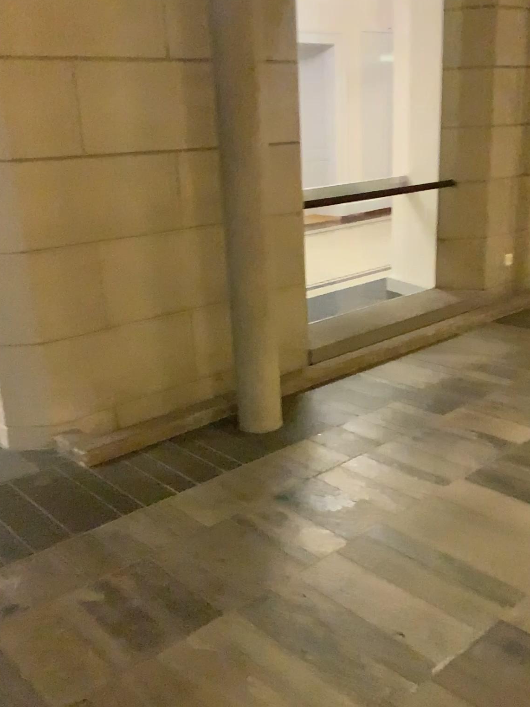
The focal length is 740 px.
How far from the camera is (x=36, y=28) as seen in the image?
10.1 ft

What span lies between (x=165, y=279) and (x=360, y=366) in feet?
4.35

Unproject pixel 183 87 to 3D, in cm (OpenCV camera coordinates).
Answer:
(-40, -129, 364)

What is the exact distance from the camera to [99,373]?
3.62 metres

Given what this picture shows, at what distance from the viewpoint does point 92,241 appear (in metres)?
3.45

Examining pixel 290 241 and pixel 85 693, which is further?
pixel 290 241

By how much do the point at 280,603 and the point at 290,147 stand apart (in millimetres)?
2672

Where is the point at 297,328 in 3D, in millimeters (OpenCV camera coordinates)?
(187, -144, 4196)

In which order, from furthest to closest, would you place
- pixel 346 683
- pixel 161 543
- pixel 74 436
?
pixel 74 436 → pixel 161 543 → pixel 346 683

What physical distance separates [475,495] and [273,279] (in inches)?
56.3

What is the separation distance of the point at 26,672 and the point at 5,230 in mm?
1902

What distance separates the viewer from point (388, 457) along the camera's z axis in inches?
128

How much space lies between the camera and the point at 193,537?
8.86 ft

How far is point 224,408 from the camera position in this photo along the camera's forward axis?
152 inches

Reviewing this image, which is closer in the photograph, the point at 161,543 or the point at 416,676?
the point at 416,676

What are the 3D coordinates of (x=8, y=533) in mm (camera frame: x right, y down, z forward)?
(-953, 671, 2764)

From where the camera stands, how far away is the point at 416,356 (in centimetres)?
454

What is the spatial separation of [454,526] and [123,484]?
4.49 ft

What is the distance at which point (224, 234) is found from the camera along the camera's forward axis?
3708 millimetres

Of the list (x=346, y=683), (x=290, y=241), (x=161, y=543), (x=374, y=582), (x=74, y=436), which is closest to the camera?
(x=346, y=683)

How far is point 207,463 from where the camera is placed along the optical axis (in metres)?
3.28

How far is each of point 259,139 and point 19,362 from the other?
151cm

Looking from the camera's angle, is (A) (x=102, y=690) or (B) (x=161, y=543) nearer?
(A) (x=102, y=690)
